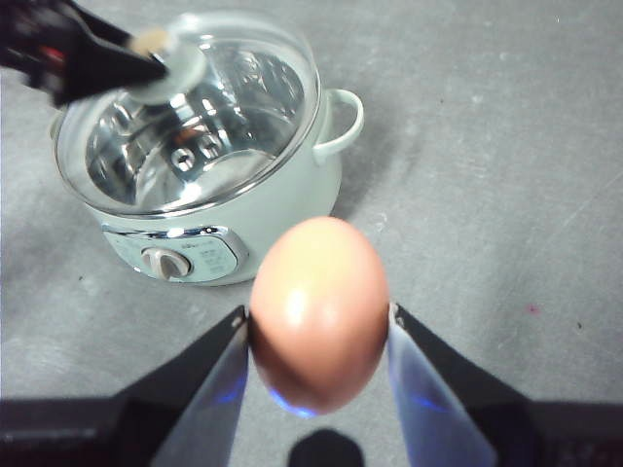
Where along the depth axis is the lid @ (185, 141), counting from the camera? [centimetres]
approx. 50 cm
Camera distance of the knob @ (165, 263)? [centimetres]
approx. 36 cm
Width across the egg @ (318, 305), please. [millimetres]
approx. 38 mm
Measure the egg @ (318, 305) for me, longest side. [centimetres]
approx. 5 cm
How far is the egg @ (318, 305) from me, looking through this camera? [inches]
approx. 4 in
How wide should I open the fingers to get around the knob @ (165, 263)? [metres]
approx. 0.04 m
